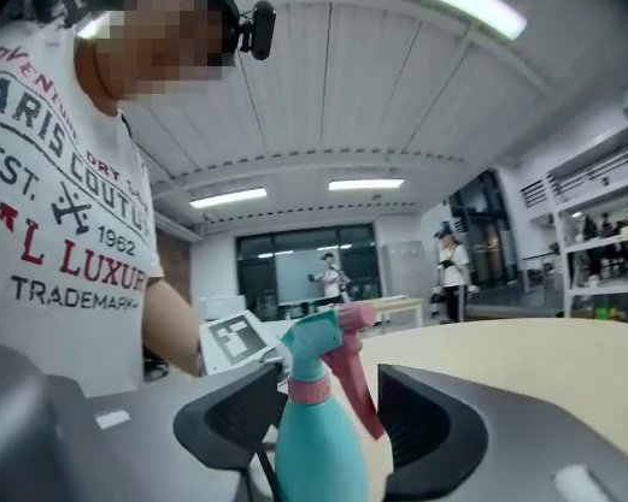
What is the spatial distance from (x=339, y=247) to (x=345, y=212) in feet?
2.856

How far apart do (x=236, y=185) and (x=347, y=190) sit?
2.080 meters

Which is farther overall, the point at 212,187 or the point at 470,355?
the point at 212,187

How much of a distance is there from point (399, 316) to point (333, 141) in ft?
11.570

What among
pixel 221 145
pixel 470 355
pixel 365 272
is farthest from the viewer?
pixel 365 272

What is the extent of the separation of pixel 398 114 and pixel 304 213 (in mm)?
2879

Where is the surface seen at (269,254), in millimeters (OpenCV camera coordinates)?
(-1095, 80, 4425)

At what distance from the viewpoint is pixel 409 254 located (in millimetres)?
3767

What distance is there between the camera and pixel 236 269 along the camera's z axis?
4.214 meters

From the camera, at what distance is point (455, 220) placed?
4387 millimetres

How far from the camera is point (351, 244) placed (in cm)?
453.8

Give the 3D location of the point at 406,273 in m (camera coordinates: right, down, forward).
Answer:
(2.037, 0.475, 3.687)

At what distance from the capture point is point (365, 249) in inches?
177.94

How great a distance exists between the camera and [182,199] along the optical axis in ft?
9.769

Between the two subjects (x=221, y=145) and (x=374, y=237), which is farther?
(x=374, y=237)

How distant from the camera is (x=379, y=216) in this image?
4362 mm

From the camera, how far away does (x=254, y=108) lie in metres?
1.683

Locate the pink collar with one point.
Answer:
(306, 389)
